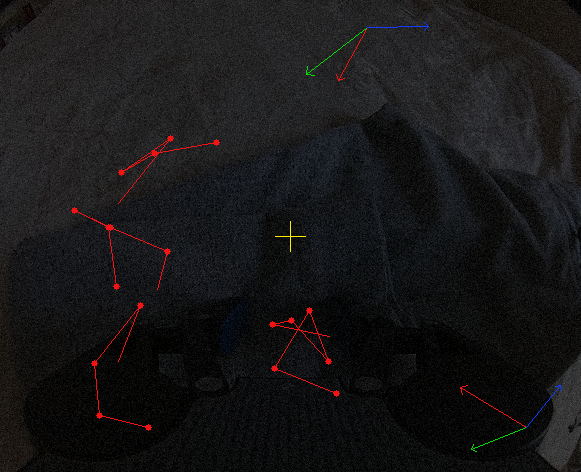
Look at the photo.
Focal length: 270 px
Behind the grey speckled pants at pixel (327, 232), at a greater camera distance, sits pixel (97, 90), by 5.3 cm.
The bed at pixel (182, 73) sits 21.0 cm from the camera.
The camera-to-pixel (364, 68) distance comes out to 23.1 cm.
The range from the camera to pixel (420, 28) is 28.7 cm.
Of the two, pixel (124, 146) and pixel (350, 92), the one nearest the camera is pixel (124, 146).
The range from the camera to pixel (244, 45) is 23.1 cm.
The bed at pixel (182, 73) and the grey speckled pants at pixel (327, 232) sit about 21.5 cm from each other.
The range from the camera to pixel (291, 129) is 19.0 cm.
